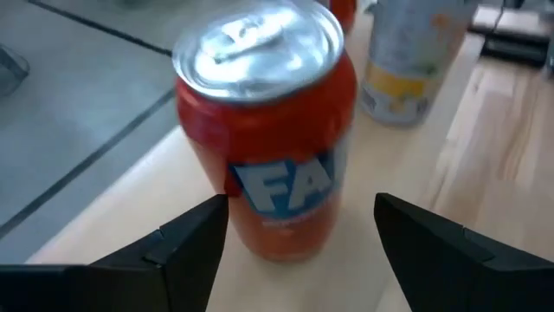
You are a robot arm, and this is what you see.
What's the difference between how far the spot at pixel (376,169) is and how far the spot at pixel (412,18) is from the camera? Measure in centimetres.

4.4 cm behind.

Between the spot at pixel (376,169) and the spot at pixel (240,180), how far is it? Measure in centimetres.

Around 13.1 cm.

How far does the spot at pixel (28,32) sit from the spot at pixel (264,271)? Measure in centimetres.

It's about 377.0 cm.

Checking: how far is the spot at pixel (110,17) from my camera right now? Measure in centimetres.

Maybe 276.6 cm.

Compute the depth of the spot at pixel (164,217) in camera coordinates. Measure in centimetres.

About 19.0 cm from the camera.

